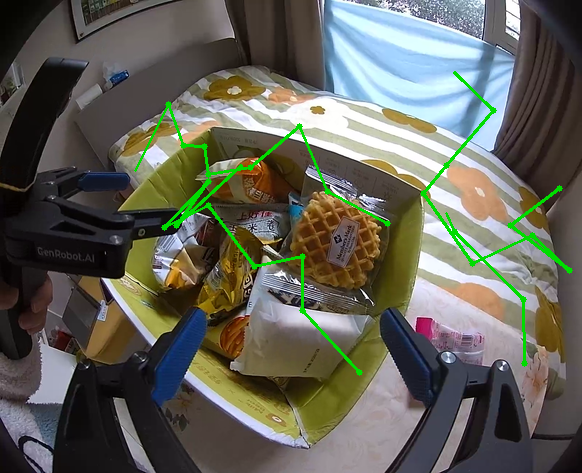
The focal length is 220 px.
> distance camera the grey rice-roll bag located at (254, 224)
~10.3 inches
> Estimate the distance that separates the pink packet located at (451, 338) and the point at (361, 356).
~5.7 inches
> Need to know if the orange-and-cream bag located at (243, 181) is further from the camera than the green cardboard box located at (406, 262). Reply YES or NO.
YES
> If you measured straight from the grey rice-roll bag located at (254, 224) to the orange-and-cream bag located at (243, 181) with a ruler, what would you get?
~2.1 inches
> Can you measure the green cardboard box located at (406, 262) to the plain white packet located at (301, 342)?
~4.2 inches
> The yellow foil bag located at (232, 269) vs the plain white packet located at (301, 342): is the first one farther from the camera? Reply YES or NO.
YES
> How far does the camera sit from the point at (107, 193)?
~28.3 inches
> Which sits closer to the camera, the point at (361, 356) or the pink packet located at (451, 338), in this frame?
The point at (361, 356)
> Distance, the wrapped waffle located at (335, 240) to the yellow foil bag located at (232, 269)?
~3.6 inches
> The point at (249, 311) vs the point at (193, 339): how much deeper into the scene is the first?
~3.7 inches
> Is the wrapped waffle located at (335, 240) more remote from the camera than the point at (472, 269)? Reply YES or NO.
NO
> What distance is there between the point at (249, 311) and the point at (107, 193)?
~39.1 inches
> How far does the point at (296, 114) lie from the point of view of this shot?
~32.6 inches
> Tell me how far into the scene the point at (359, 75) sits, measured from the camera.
~38.9 inches
